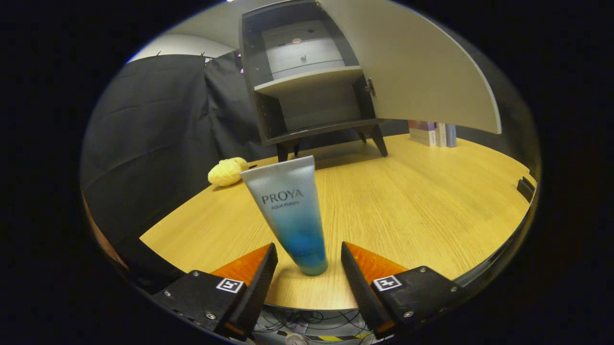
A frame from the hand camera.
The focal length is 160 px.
What's the camera depth reading for the wooden tabletop at [407, 201]?
22 centimetres.
I want the depth gap: how far behind the cosmetic tube at [292, 215] is the small grey cabinet at [307, 86]?
37 centimetres.
Quick one: depth of the surface at [188, 143]?
77 centimetres.
Quick one: depth of the yellow plush toy at [226, 172]?
48 centimetres.
How far is the wooden tabletop at [407, 201] located from the cosmetic tube at [292, 215]?
21 centimetres.
